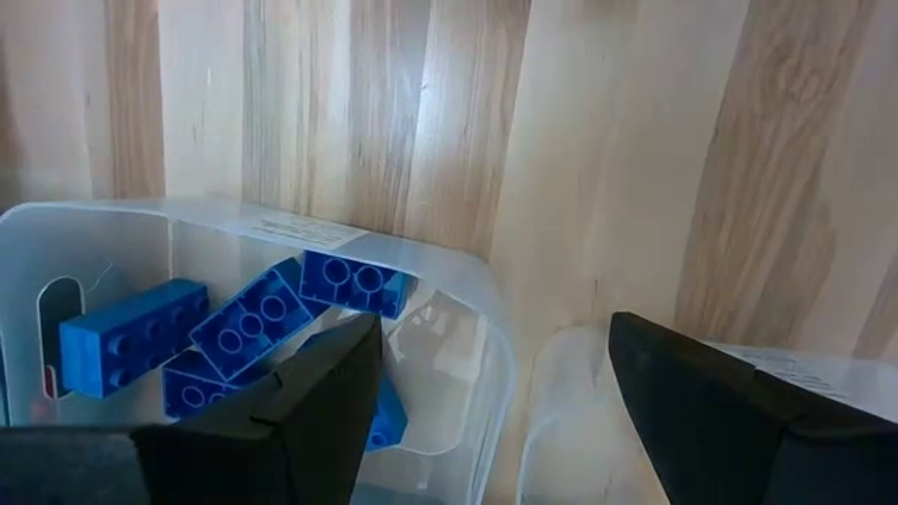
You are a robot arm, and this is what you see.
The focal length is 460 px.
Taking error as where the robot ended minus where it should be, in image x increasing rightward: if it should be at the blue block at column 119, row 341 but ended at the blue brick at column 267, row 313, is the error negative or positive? positive
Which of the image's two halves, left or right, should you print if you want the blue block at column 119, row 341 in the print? left
